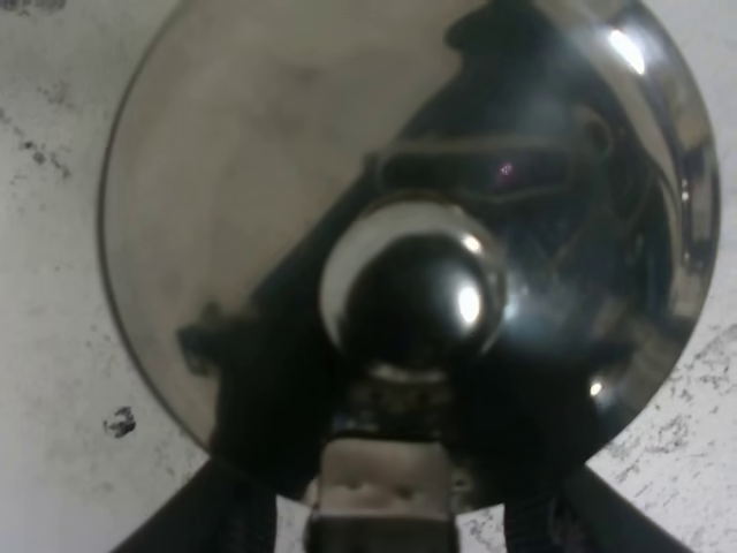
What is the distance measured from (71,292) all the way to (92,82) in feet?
0.172

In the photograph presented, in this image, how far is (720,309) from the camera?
176 mm

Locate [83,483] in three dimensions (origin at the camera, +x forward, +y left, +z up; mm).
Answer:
(193, 77, -57)

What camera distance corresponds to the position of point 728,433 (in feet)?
0.604

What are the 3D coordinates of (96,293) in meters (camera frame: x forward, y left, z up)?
(0.179, 0.069, -0.005)

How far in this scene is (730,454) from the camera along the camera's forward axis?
0.186 m

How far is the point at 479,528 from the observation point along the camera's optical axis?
0.193 meters

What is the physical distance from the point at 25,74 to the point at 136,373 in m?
0.078

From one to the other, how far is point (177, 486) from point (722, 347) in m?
0.147

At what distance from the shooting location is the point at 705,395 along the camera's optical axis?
7.16 inches

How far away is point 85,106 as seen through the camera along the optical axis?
0.167m

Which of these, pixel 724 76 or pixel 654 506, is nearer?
pixel 724 76

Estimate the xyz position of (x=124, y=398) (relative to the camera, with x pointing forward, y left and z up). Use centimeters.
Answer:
(18.6, 6.4, -3.3)

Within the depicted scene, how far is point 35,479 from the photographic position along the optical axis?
19.3 cm

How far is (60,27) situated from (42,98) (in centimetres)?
1.7

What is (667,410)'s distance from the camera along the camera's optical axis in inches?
7.21

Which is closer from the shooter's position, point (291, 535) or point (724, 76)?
point (724, 76)

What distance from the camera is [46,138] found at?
169 millimetres

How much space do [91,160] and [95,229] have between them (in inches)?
0.67

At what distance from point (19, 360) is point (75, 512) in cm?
4.6
